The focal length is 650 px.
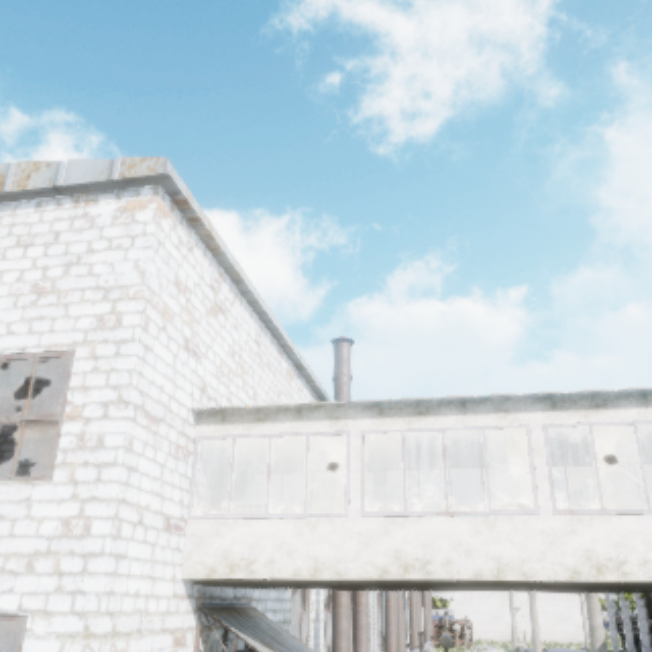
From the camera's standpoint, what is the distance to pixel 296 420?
12.2m

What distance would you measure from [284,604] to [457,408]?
921cm

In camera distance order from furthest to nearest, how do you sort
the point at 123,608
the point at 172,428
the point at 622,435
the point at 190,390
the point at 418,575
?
the point at 622,435
the point at 190,390
the point at 172,428
the point at 418,575
the point at 123,608

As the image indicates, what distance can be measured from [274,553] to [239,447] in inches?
156

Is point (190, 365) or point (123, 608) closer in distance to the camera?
point (123, 608)

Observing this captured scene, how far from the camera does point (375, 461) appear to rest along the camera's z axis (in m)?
15.2

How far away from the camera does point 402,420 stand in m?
11.8

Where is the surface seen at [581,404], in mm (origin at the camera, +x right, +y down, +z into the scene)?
(4442, 1377, 11299)

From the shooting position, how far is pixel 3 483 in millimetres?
10059

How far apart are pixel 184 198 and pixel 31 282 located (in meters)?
3.07

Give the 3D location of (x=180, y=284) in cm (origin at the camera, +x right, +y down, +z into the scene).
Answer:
(-276, -77, 1235)

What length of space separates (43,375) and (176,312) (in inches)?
467

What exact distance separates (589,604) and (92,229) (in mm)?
17547

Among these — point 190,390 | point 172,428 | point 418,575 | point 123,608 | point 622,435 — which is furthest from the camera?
point 622,435

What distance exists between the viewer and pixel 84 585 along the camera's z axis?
30.1ft

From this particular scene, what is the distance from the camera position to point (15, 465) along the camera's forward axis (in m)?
20.6

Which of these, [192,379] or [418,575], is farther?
[192,379]

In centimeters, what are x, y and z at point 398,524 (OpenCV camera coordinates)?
(124, 341, 1114)

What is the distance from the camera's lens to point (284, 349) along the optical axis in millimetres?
19226

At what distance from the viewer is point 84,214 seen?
38.9 feet

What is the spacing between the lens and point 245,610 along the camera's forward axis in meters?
14.0

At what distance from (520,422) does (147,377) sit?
253 inches

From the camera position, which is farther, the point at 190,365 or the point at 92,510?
the point at 190,365
